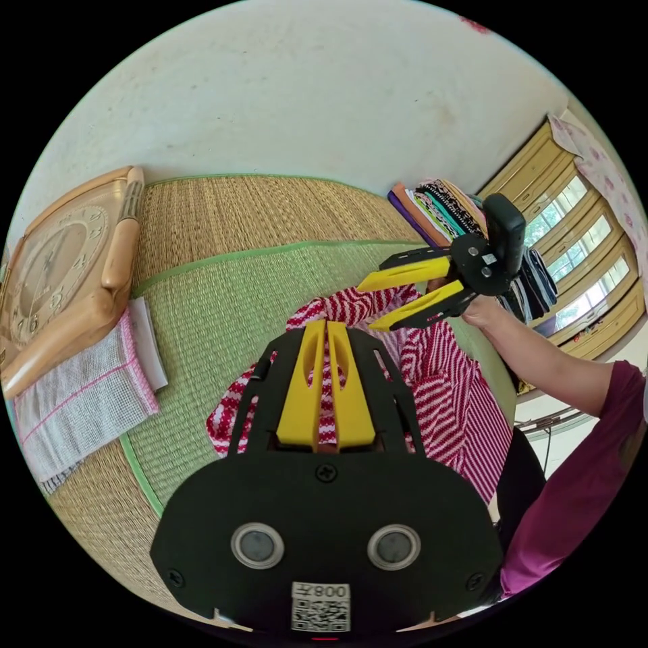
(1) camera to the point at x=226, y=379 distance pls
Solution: ~23.5 cm
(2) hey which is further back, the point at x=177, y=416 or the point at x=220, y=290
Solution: the point at x=220, y=290
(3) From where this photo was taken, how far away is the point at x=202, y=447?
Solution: ~18.2 cm
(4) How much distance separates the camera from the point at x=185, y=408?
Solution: ~19.4 cm
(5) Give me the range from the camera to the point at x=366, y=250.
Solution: ~52.3 cm
